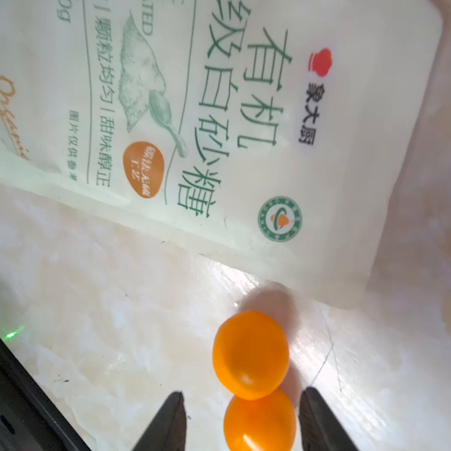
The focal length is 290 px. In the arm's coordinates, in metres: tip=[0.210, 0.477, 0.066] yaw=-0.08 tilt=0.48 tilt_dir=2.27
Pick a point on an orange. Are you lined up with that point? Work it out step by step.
Orange: at (249, 343)
Where the gripper would land: (257, 371)
Offset right in the image: about -0.004 m
Offset up in the image: about 0.009 m
Image right, in the arm's axes = (cos(yaw), sin(yaw)) = (cos(-0.08), sin(-0.08)) = (0.997, -0.080)
Image up, in the arm's axes = (-sin(yaw), cos(yaw)) = (0.080, 0.997)
Move = offset right * image right + offset up * image up = -0.004 * (0.997, -0.080) + 0.009 * (0.080, 0.997) = (-0.003, 0.009) m
New position = tip + move = (0.210, 0.477) + (-0.003, 0.009) = (0.207, 0.486) m
Distance to move = sqrt((-0.003)^2 + 0.009^2) = 0.009 m
Lined up (within 0.02 m)? 0.009 < 0.02, so yes
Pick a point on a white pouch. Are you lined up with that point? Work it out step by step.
White pouch: at (215, 120)
Where the gripper would land: (257, 371)
Offset right in the image: about -0.025 m
Offset up in the image: about 0.093 m
Image right, in the arm's axes = (cos(yaw), sin(yaw)) = (cos(-0.08), sin(-0.08)) = (0.997, -0.080)
Image up, in the arm's axes = (-sin(yaw), cos(yaw)) = (0.080, 0.997)
Move = offset right * image right + offset up * image up = -0.025 * (0.997, -0.080) + 0.093 * (0.080, 0.997) = (-0.017, 0.095) m
New position = tip + move = (0.210, 0.477) + (-0.017, 0.095) = (0.193, 0.572) m
Distance to move = sqrt((-0.017)^2 + 0.095^2) = 0.097 m
Lined up (within 0.02 m)? 0.097 >= 0.02, so no
